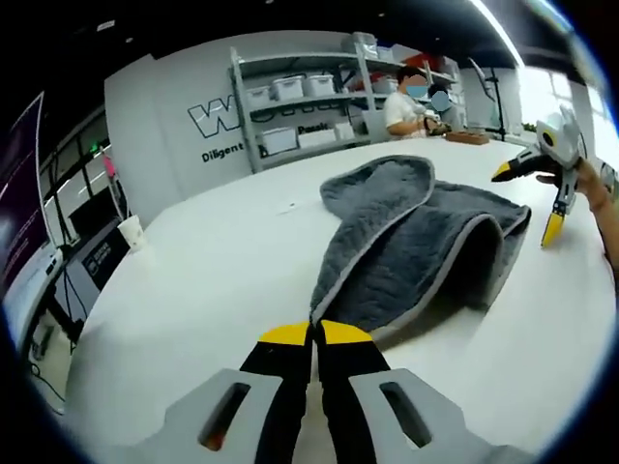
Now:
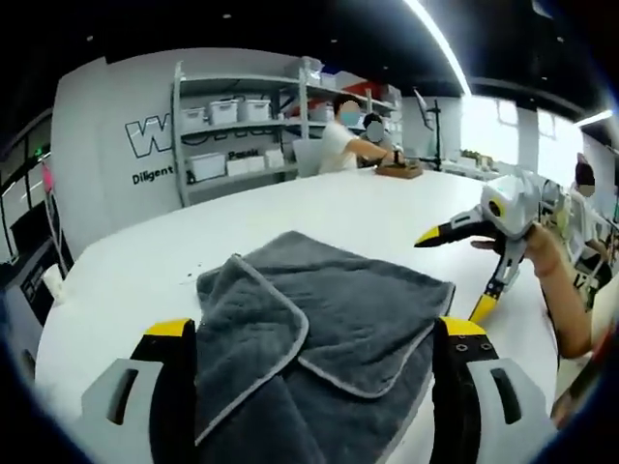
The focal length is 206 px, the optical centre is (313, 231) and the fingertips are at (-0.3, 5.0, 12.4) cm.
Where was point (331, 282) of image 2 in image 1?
[434, 197]
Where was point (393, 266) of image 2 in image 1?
[480, 190]
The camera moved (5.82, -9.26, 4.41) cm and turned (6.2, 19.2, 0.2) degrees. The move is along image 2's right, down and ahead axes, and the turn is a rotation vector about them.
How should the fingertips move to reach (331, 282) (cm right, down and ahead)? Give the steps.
In image 1: (434, 197)
Lens distortion: too large to triangulate
Estimated depth ≈ 29.1 cm
Right of the camera ≈ 2.6 cm
Down from the camera ≈ 7.5 cm
From the fingertips = (right, down, depth) - fingertips = (2.6, 7.5, 29.1) - (-0.3, 5.0, 12.4) = (2.9, 2.5, 16.7) cm
Between the fingers? no
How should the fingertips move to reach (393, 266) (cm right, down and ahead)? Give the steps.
In image 1: (480, 190)
Lens distortion: too large to triangulate
Estimated depth ≈ 31.1 cm
Right of the camera ≈ 12.9 cm
Down from the camera ≈ 5.7 cm
From the fingertips = (right, down, depth) - fingertips = (12.9, 5.7, 31.1) - (-0.3, 5.0, 12.4) = (13.2, 0.7, 18.7) cm
Between the fingers? no
